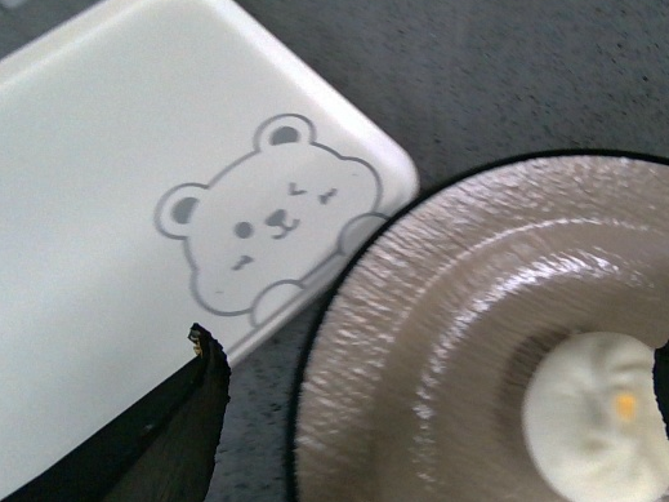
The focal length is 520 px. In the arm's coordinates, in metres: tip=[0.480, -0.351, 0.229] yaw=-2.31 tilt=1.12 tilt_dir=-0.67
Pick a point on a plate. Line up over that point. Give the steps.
Plate: pixel (534, 252)
Where the gripper would land: (445, 469)
Gap right in the image: about 0.040 m
Gap up in the image: about 0.080 m
Image right, in the arm's axes = (cos(yaw), sin(yaw)) = (cos(-2.31), sin(-2.31)) = (-0.674, -0.739)
Image up, in the arm's axes = (-sin(yaw), cos(yaw)) = (0.739, -0.674)
Move = gap right * image right + gap up * image up = 0.040 * (-0.674, -0.739) + 0.080 * (0.739, -0.674) = (0.032, -0.083) m
Goal = tip + move = (0.480, -0.351) + (0.032, -0.083) = (0.512, -0.434) m
Distance to move = sqrt(0.032^2 + (-0.083)^2) = 0.089 m
Already lined up (within 0.02 m)? 0.089 >= 0.02, so no
